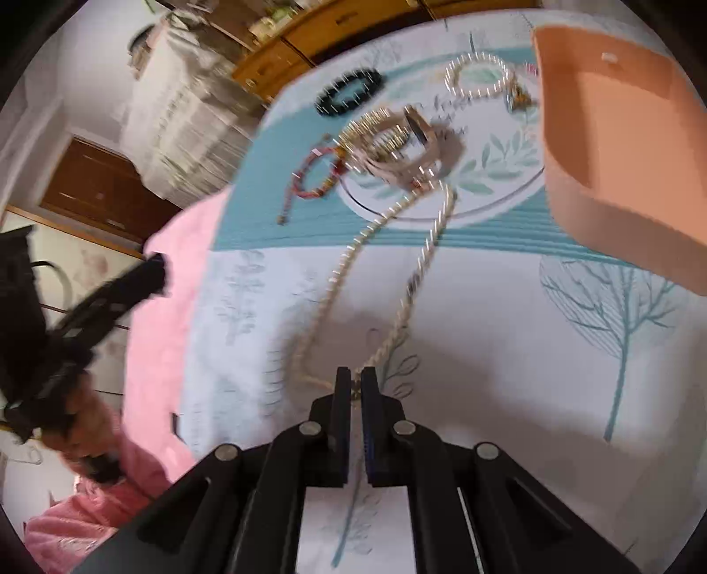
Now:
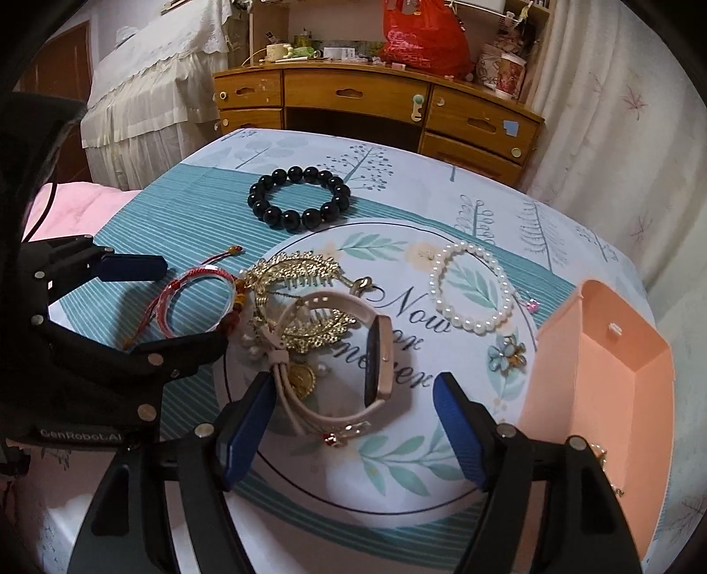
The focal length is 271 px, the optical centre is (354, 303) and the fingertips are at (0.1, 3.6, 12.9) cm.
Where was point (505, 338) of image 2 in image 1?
[510, 91]
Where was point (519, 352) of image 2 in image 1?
[520, 92]
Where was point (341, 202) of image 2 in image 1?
[373, 78]
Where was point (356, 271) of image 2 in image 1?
[400, 104]
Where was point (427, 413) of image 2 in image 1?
[473, 146]
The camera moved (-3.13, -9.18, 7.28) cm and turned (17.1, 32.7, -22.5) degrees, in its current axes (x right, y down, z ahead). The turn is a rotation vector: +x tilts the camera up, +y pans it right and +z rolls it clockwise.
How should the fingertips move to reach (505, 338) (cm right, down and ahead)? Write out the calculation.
In image 1: (510, 91)
Lens distortion: too large to triangulate
Depth ~ 14.4 cm
Right of the camera ~ 9.1 cm
Down from the camera ~ 2.1 cm
Offset = (right, down, depth) - fingertips = (9.1, 2.1, 14.4) - (0.1, 3.6, 12.9) = (9.0, -1.5, 1.5) cm
Between the fingers? no
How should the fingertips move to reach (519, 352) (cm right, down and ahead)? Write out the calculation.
In image 1: (520, 92)
Lens distortion: too large to triangulate
Depth ~ 13.4 cm
Right of the camera ~ 9.6 cm
Down from the camera ~ 2.8 cm
Offset = (right, down, depth) - fingertips = (9.6, 2.8, 13.4) - (0.1, 3.6, 12.9) = (9.5, -0.8, 0.5) cm
Between the fingers? no
